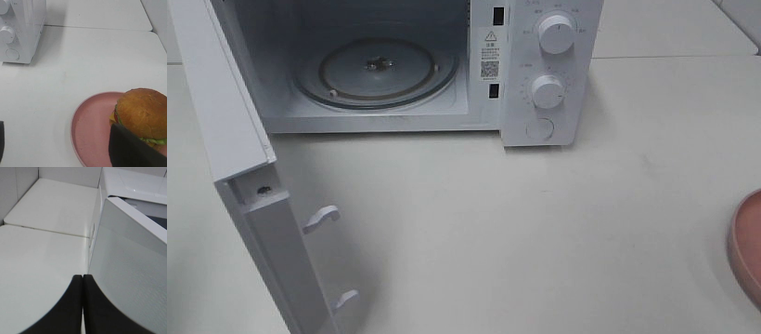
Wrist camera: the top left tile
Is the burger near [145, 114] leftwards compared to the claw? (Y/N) N.
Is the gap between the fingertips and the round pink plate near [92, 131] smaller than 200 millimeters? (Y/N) N.
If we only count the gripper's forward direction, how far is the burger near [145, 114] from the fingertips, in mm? 155
